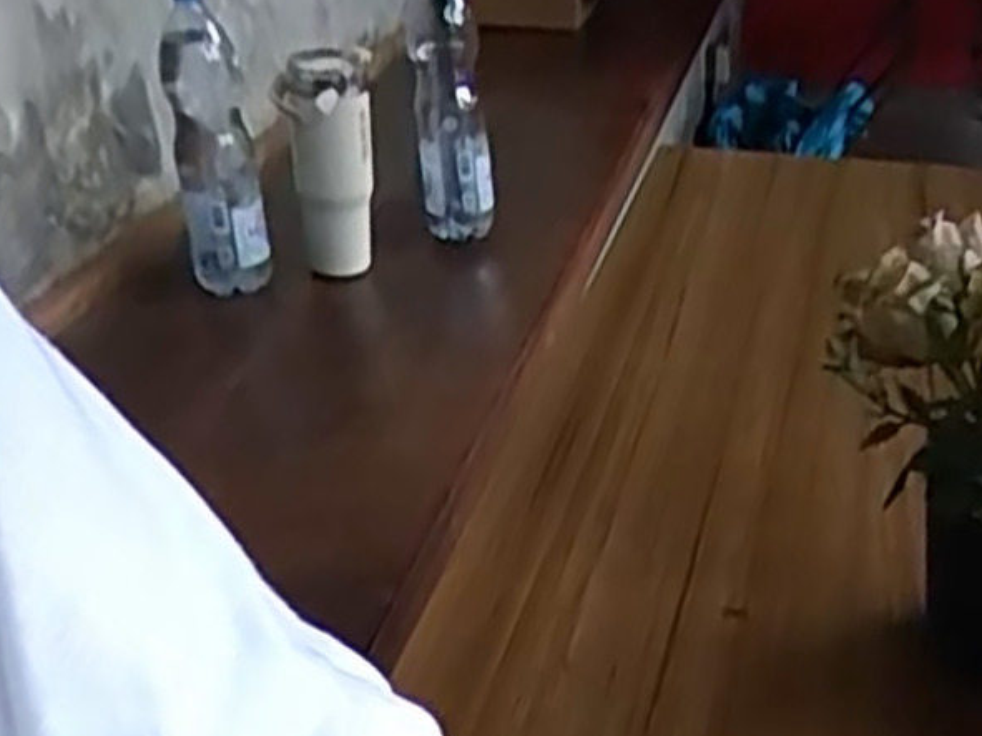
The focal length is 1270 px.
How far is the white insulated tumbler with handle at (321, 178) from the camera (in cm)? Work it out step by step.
Edges: (318, 48), (332, 277)
Actual span: about 27.3 cm
Span in the image = sqrt((332 - 318)^2 + (277 - 48)^2) = 229 px
Depth = focal length * actual span / span in the image = 1270 * 27.3 / 229 = 151.4 cm
